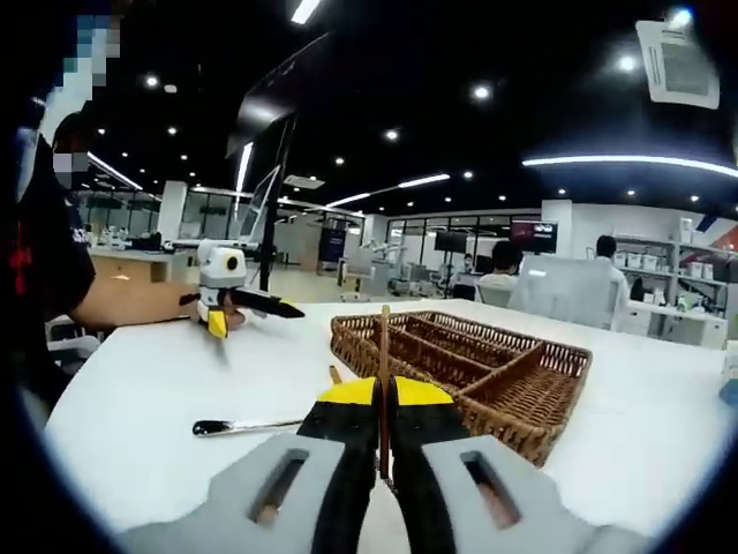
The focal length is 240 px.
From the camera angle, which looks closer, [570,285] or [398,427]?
[398,427]

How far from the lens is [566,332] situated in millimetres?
449

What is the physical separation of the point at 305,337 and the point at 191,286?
8.74 inches

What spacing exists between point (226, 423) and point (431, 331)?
324 mm

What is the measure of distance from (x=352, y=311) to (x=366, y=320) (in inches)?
6.92

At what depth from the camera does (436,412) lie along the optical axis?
7.8 centimetres

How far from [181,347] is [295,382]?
6.75 inches

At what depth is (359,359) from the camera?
264mm

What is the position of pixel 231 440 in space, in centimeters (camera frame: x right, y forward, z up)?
(-11.3, 12.2, -12.9)

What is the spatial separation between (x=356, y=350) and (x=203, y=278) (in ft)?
0.786

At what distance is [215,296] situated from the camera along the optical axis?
0.278 m

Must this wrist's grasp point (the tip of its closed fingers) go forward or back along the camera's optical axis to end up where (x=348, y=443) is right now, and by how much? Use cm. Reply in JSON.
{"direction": "back", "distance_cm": 6.8}

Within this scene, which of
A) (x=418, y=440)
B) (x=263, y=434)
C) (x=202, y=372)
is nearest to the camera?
(x=418, y=440)

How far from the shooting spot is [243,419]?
150 mm

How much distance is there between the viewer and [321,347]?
1.064ft

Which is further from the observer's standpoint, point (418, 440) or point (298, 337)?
point (298, 337)

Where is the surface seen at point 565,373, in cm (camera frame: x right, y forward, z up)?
(26.6, 25.4, -15.1)

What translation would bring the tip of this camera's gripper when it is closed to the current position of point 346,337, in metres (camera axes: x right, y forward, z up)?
(-0.055, 0.162, -0.029)

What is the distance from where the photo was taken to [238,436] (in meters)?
0.129

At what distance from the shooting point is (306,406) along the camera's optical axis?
0.190m

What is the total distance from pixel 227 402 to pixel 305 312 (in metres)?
0.317

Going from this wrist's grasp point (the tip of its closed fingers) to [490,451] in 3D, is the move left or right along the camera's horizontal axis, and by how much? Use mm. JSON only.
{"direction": "right", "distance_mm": 18}

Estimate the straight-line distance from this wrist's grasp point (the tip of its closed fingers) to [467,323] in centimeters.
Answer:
31.1

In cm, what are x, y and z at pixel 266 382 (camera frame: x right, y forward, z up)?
(-12.0, 21.4, -11.8)

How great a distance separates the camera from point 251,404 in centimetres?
17.3

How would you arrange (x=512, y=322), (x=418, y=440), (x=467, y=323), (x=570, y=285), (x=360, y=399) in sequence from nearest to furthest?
(x=418, y=440), (x=360, y=399), (x=467, y=323), (x=512, y=322), (x=570, y=285)
